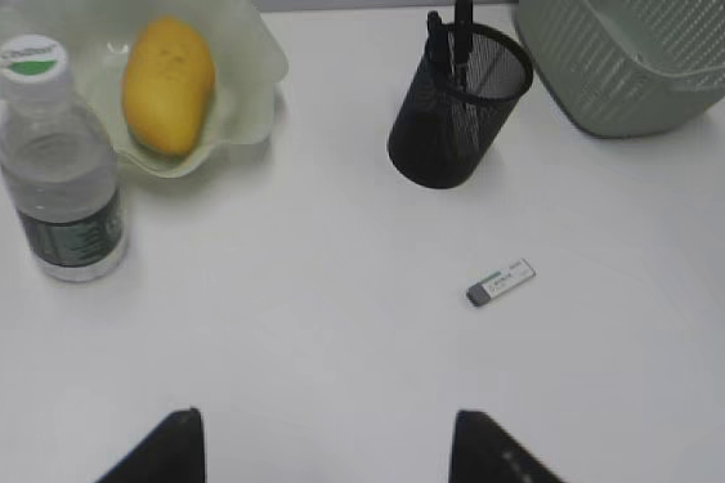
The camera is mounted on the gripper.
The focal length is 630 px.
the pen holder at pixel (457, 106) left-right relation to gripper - Right
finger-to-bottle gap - 10.0 in
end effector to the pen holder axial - 14.0 in
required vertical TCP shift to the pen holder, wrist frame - Up by 1.2 in
